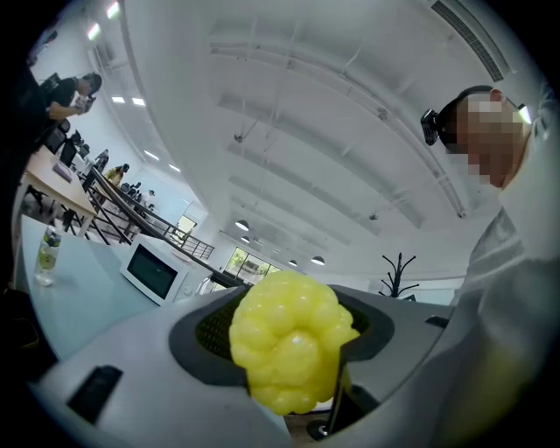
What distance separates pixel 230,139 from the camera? ~10.0 feet
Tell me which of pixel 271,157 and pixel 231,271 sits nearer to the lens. Pixel 271,157
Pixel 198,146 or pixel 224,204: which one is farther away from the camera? Pixel 224,204
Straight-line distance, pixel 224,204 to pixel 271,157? ~12.4 feet
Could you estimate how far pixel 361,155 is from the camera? ~6.7 feet
